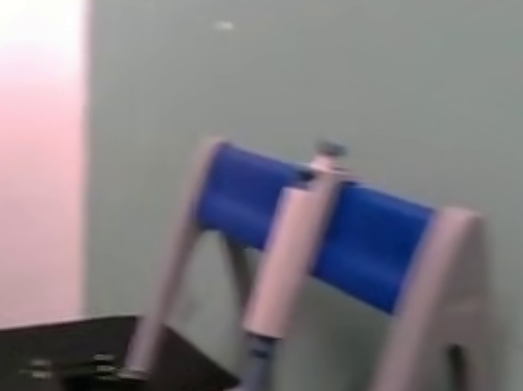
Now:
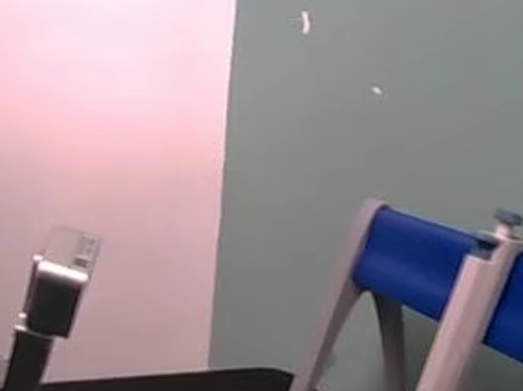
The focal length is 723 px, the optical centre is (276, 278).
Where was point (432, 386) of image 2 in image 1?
[260, 320]
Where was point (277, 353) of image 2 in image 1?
[144, 300]
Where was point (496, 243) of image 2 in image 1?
[315, 175]
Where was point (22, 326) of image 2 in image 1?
out of view
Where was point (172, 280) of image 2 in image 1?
[37, 230]
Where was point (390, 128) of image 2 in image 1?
[238, 64]
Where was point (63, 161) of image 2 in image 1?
out of view
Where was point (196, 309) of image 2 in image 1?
[65, 259]
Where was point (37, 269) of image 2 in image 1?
out of view
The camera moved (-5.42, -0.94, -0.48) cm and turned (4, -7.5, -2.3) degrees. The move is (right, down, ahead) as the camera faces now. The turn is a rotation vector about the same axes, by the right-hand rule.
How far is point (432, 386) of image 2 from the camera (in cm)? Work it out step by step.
Match in image 1: (260, 320)
Lens distortion: small
Corrected for the turn = (260, 320) rotated by (-4, 7.5, 2.3) degrees = (352, 373)
Parallax in x = 352 - 432 = -80 px
Pixels from centre = 352 - 276 = 76 px
Depth = (focal length · move right - pixels from centre · move ahead) / parallax = (723 · (-5.42) - 76 · (-0.48)) / (-80) = (-3918.66 - (-36.48)) / (-80) = -3882.18 / (-80) = 48.5 cm
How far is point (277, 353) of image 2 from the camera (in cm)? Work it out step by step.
Match in image 1: (144, 300)
Lens distortion: small
Corrected for the turn = (144, 300) rotated by (-4, 7.5, 2.3) degrees = (238, 347)
Parallax in x = 238 - 277 = -39 px
Pixels from centre = 238 - 276 = -38 px
Depth = (focal length · move right - pixels from centre · move ahead) / parallax = (723 · (-5.42) - (-38) · (-0.48)) / (-39) = (-3918.66 - 18.24) / (-39) = -3936.9 / (-39) = 100.9 cm
